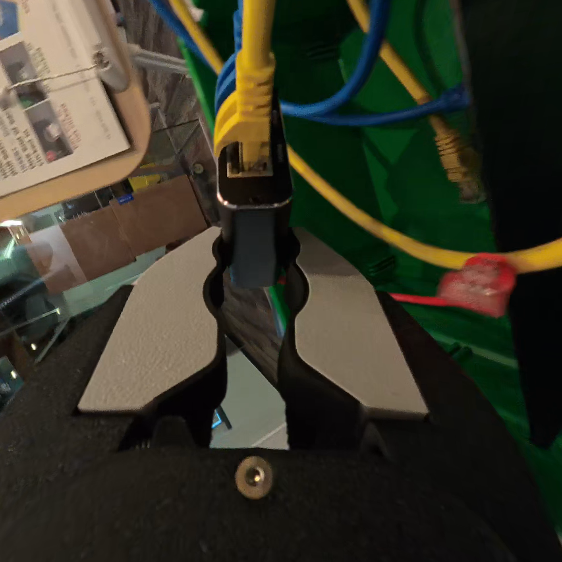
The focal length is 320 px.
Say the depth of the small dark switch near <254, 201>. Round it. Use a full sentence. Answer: The small dark switch near <254, 201> sits 9cm from the camera.
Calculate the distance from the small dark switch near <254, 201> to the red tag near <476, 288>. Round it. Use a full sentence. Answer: The segment joining the small dark switch near <254, 201> and the red tag near <476, 288> has a length of 6cm.
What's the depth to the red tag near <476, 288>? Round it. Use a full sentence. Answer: The z-distance from the camera to the red tag near <476, 288> is 9cm.
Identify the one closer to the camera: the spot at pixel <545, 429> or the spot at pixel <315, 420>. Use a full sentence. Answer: Between the spot at pixel <545, 429> and the spot at pixel <315, 420>, the one that comes first in depth is the spot at pixel <315, 420>.
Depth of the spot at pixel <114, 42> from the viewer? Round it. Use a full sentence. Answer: The spot at pixel <114, 42> has a depth from the camera of 21cm.
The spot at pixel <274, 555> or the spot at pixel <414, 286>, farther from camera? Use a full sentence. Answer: Between the spot at pixel <274, 555> and the spot at pixel <414, 286>, the more distant from the lens is the spot at pixel <414, 286>.
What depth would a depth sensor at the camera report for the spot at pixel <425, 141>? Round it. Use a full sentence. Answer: The camera is separated from the spot at pixel <425, 141> by 19cm.
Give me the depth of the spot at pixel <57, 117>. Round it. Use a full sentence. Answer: The camera depth at the spot at pixel <57, 117> is 22cm.
